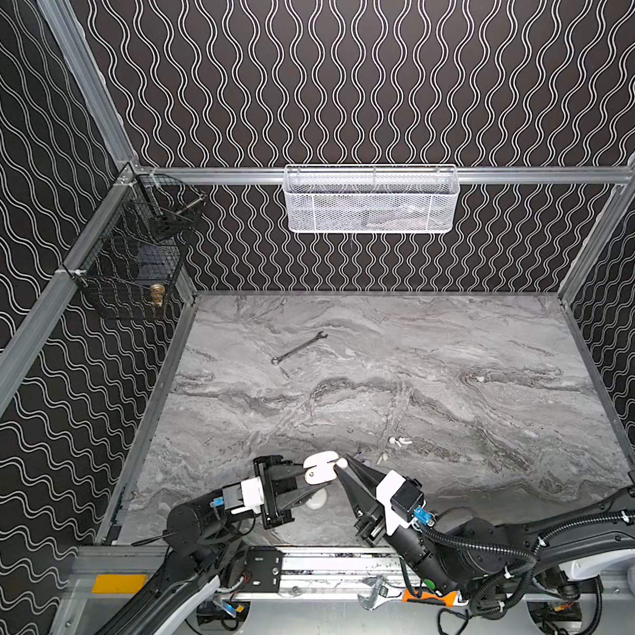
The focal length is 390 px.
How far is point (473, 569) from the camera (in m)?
0.430
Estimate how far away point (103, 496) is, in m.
0.867
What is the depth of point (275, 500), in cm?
56.4
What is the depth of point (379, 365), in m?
1.060
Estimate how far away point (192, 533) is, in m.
0.533
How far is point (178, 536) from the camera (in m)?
0.542
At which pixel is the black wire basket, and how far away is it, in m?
(137, 261), 0.927 m
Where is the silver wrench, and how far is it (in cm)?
(273, 360), 107.0 cm
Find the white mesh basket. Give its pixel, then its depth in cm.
(342, 197), 61.1 cm
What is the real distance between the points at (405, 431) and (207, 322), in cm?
65.4
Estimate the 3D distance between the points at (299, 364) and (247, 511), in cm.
56.2
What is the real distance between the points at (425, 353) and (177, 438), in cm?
66.6
